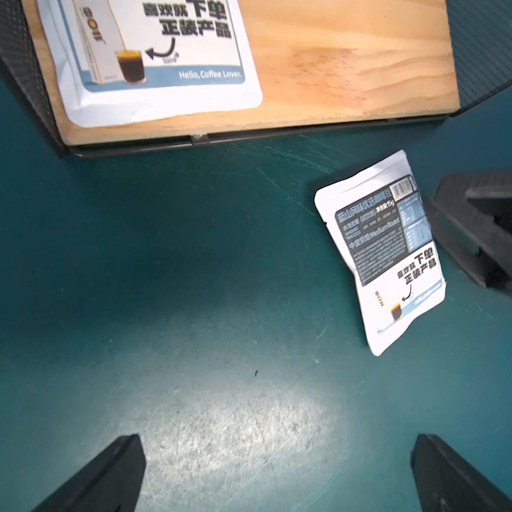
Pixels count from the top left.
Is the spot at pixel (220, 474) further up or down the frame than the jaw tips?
down

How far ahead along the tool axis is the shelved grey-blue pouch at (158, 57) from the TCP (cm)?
about 10.9 centimetres

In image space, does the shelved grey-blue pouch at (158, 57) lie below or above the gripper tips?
above

